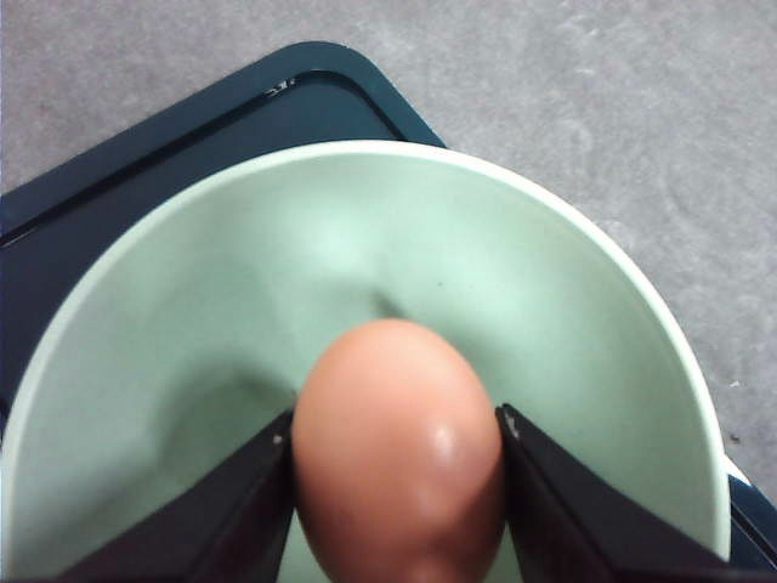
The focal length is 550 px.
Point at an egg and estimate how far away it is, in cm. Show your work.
Location: (397, 442)
Endpoints: (293, 451), (500, 451)
Span in the image = 500 − 293 = 207 px
Physical span ≈ 3.9 cm
Distance = focal length × physical span ÷ span in the image = 550 × 3.9 ÷ 207 = 10.4 cm
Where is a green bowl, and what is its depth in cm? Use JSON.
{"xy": [190, 334], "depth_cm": 13.5}
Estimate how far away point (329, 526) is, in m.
0.098
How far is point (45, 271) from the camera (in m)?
0.166
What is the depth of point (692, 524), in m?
0.107
